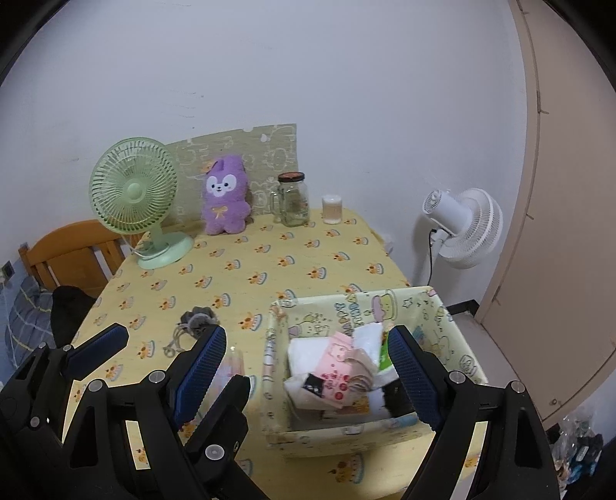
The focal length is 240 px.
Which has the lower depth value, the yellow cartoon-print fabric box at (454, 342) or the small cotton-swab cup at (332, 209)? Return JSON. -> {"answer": "yellow cartoon-print fabric box"}
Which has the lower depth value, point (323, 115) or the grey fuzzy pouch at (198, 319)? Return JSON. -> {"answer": "grey fuzzy pouch at (198, 319)"}
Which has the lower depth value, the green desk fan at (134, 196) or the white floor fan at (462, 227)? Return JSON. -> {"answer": "green desk fan"}
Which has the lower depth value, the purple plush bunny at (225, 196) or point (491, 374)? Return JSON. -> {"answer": "purple plush bunny at (225, 196)"}
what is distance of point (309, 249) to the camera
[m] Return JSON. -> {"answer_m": 0.534}
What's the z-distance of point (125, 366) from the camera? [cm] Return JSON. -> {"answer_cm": 27.4}
